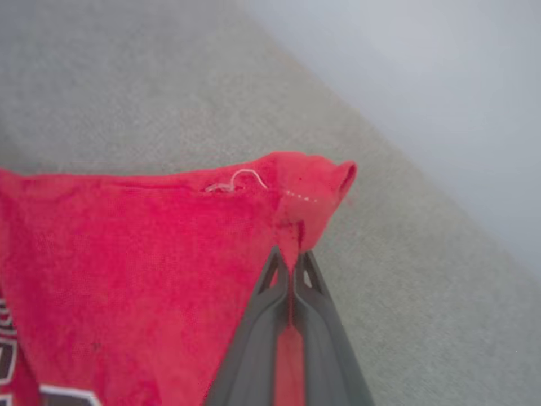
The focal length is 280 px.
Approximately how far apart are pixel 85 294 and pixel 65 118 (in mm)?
137

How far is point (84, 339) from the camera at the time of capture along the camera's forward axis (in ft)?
0.60

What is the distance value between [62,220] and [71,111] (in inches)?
3.52

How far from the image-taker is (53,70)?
0.23m

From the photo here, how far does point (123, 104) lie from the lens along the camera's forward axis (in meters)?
0.23

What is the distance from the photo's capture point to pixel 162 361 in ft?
0.60

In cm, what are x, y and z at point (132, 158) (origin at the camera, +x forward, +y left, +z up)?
(21.8, 10.6, 3.4)

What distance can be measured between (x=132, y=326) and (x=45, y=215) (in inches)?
3.94

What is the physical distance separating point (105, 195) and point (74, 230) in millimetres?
32

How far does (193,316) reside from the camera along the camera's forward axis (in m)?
0.20

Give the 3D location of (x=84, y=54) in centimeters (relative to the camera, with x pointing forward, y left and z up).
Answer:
(23.7, 15.8, 12.6)

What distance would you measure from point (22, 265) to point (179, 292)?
0.348ft

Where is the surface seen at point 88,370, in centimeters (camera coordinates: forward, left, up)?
(17.9, 11.6, -10.7)

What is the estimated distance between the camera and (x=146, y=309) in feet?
0.64

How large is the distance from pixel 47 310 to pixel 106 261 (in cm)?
4.6

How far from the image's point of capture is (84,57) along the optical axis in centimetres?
23.7

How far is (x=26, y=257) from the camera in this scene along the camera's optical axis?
0.19 meters

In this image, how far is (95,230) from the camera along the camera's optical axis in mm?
204
